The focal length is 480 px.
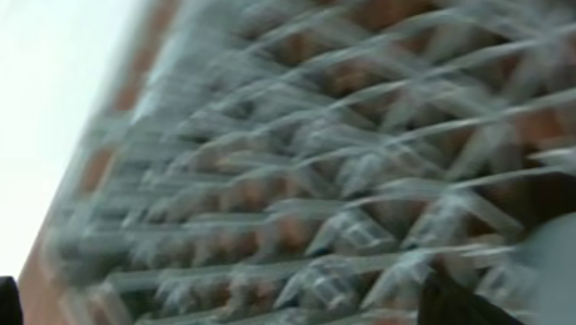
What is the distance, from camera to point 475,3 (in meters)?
0.303

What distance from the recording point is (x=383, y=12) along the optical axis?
33.7 cm

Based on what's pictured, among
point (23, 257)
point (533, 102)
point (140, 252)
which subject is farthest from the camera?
point (23, 257)

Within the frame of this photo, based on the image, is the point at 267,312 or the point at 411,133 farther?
the point at 267,312

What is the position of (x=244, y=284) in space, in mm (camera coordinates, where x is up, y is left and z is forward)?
(-103, 38, 417)

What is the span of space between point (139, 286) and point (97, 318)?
63mm

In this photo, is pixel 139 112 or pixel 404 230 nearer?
pixel 404 230

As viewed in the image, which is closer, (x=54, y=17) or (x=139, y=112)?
(x=139, y=112)

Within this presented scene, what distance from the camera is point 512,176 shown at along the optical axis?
29.4 centimetres

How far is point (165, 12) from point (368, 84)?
20.6 centimetres

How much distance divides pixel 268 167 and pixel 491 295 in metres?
0.183

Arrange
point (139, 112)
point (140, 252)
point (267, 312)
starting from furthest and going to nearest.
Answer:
point (140, 252), point (139, 112), point (267, 312)

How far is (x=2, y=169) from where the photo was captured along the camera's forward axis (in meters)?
0.566

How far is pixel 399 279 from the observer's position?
1.087 feet

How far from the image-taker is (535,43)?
0.926 ft

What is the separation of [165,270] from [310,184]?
0.624 feet

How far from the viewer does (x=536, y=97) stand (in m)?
0.285

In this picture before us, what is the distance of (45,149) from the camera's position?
0.591 metres

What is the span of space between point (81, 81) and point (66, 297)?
266 millimetres

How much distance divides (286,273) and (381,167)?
116 millimetres

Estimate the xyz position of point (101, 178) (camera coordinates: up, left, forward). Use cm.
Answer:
(-1.6, 18.8, 46.9)

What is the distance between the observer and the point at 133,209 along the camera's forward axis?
501 millimetres

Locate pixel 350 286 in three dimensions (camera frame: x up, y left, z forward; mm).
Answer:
(-87, -42, 353)
